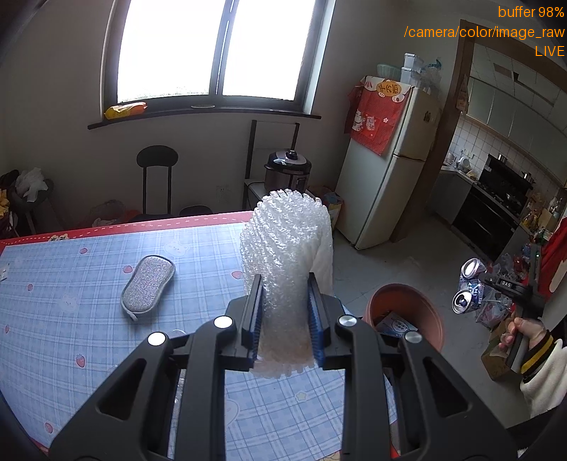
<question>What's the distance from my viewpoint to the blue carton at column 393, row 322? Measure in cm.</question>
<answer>About 54.4 centimetres</answer>
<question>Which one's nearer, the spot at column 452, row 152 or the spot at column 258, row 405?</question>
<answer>The spot at column 258, row 405</answer>
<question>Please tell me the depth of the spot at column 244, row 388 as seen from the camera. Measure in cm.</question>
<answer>About 27.7 centimetres</answer>
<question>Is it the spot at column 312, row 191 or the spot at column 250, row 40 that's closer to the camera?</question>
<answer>The spot at column 250, row 40</answer>
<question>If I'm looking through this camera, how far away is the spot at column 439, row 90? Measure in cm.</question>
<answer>About 109.0 centimetres</answer>
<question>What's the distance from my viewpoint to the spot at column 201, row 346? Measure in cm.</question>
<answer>About 6.1 centimetres</answer>
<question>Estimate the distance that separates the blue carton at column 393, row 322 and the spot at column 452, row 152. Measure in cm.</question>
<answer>About 350.6 centimetres</answer>
